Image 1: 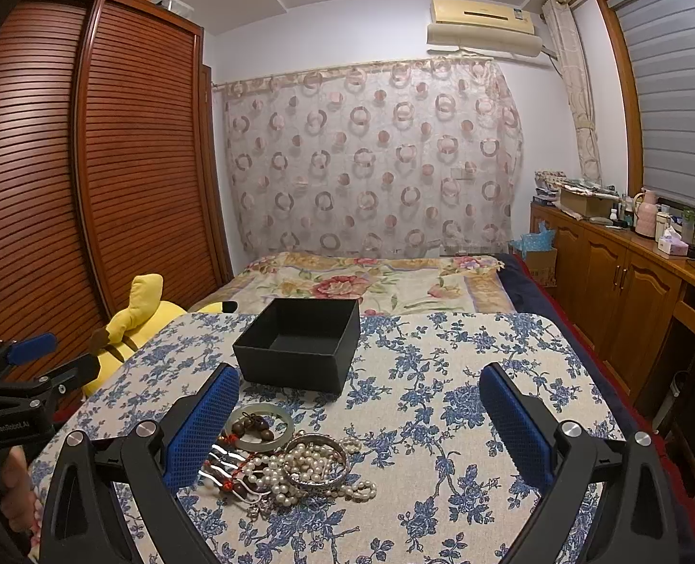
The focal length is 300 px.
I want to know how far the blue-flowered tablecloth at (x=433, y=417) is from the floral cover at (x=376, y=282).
1.07m
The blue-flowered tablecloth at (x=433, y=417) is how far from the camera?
0.27m
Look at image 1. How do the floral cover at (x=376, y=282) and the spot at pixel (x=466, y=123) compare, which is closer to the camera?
the floral cover at (x=376, y=282)
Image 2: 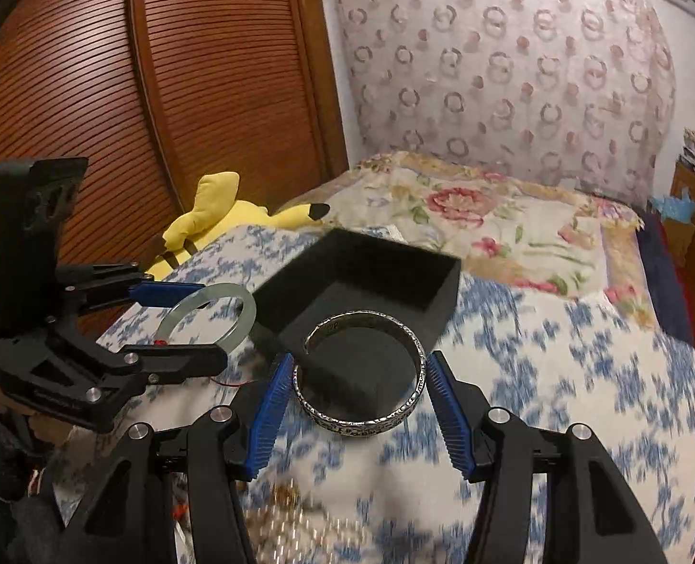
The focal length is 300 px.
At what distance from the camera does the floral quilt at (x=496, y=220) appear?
0.88m
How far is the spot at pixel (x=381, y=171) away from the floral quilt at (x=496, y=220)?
0.58m
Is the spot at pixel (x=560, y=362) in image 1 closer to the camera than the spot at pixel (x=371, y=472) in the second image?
no
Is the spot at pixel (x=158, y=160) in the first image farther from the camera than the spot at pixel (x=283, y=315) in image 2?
yes
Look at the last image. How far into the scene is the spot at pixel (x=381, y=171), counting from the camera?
1.24m
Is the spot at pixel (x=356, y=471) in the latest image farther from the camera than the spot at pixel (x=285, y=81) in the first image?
no
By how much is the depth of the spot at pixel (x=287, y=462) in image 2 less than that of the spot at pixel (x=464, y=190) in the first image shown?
1.82m
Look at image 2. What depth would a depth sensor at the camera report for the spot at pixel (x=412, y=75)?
1.62m
